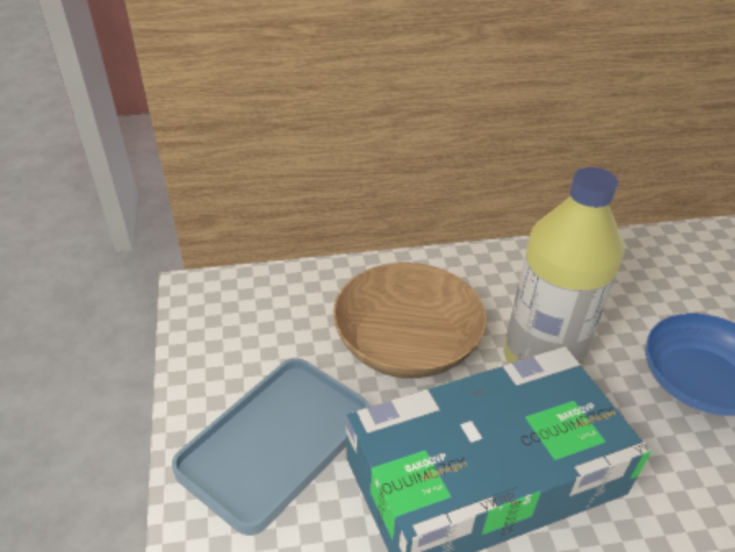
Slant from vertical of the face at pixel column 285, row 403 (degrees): 90
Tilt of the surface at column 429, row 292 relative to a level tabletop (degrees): 54
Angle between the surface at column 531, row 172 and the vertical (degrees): 0
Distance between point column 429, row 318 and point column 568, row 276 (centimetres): 16.0
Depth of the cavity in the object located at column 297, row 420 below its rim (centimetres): 0.9
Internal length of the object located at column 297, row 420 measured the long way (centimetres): 13.7
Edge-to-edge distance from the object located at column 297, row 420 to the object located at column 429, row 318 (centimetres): 2.4
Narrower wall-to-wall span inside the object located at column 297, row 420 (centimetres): 8.3
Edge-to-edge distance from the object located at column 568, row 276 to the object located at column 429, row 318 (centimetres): 2.0
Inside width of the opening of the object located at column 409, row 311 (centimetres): 12.6
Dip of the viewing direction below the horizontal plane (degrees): 42
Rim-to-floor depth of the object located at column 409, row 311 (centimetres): 3.2
